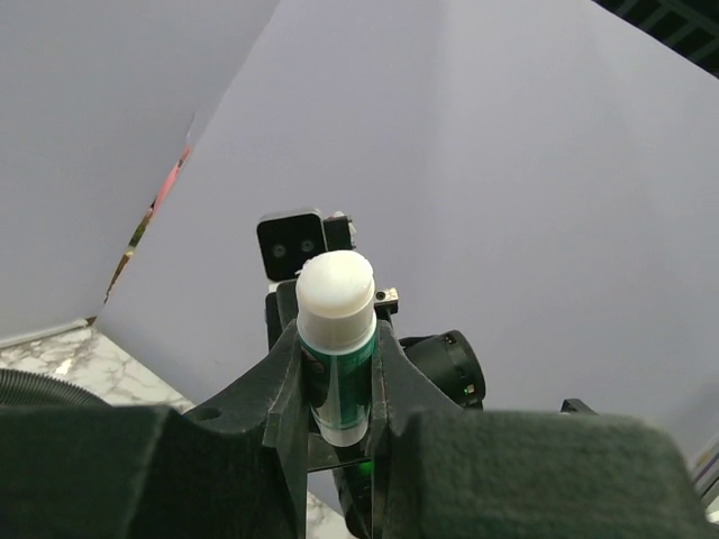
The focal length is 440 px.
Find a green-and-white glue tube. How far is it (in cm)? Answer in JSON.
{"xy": [335, 283], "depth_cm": 9.8}
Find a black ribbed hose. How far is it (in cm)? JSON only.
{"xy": [24, 387], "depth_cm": 58.0}
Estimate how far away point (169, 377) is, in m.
0.843
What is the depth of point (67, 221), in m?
0.676
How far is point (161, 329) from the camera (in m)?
0.868
